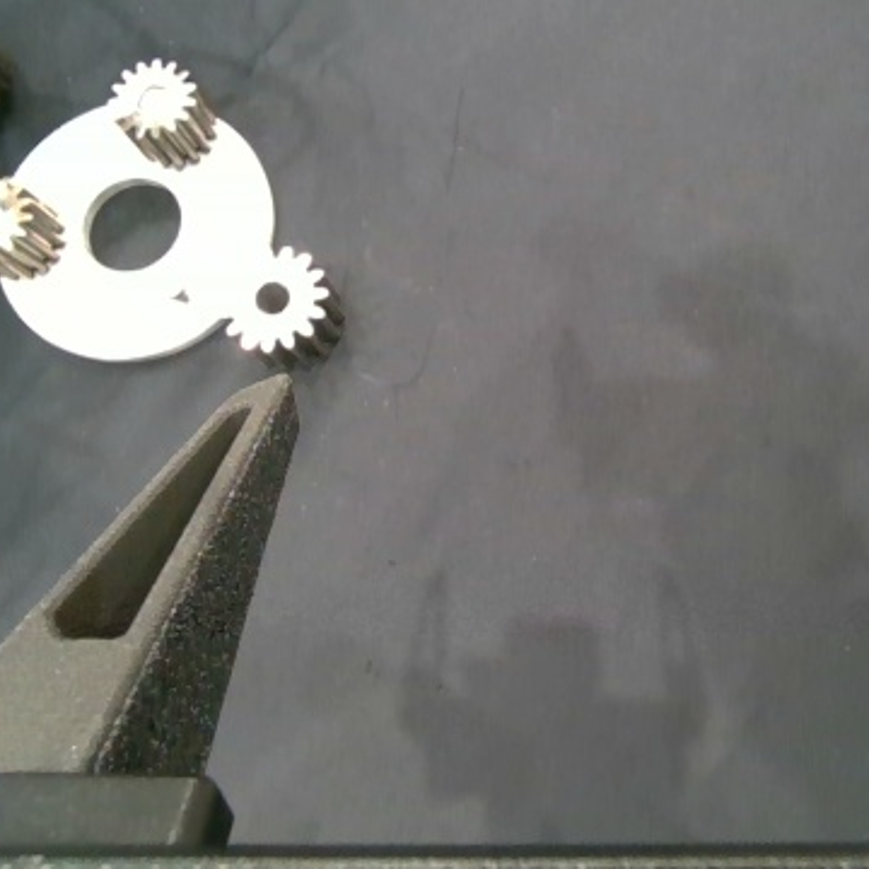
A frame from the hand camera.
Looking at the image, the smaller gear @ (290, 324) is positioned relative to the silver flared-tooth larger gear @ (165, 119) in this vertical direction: down.
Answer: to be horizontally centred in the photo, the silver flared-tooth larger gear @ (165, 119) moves right.
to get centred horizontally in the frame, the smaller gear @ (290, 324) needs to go right.
